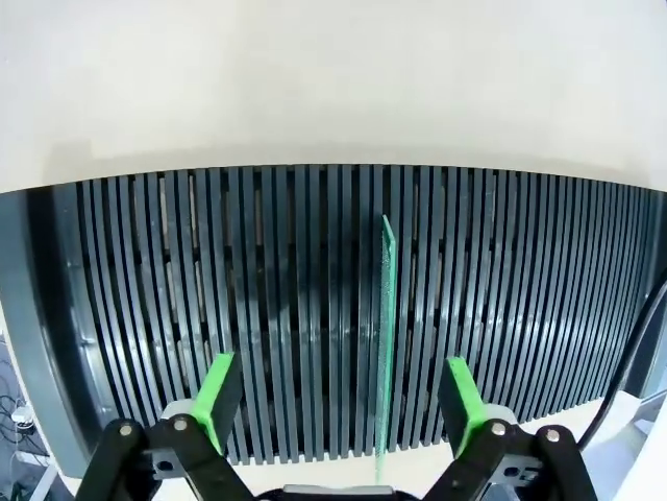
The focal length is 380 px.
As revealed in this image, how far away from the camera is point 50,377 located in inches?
5.97

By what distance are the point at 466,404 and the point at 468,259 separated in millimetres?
110

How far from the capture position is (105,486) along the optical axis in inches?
2.70

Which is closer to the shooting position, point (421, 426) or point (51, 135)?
point (51, 135)

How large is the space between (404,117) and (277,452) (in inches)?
8.50

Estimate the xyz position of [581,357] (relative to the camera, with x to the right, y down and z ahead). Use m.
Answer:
(0.187, 0.073, 0.231)

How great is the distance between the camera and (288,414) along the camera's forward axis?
0.202m

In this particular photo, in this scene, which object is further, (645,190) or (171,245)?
(645,190)

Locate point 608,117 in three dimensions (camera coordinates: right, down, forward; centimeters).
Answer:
(21.0, -10.9, 21.4)

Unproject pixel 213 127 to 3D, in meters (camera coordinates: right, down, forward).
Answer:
(-0.064, -0.070, 0.182)

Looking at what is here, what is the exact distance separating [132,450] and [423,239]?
16.1cm

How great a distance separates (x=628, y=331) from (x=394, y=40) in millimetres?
286

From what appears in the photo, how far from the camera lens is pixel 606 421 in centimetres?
29.2

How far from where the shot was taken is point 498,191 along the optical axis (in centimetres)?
19.0

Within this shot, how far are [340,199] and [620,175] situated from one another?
0.232 metres

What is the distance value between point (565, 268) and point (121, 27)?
0.312m

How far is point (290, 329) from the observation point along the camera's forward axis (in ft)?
0.626

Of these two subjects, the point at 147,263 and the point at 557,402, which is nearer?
the point at 147,263

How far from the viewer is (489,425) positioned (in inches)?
3.62

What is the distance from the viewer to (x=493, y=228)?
0.643ft

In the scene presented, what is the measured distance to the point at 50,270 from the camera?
6.05 inches
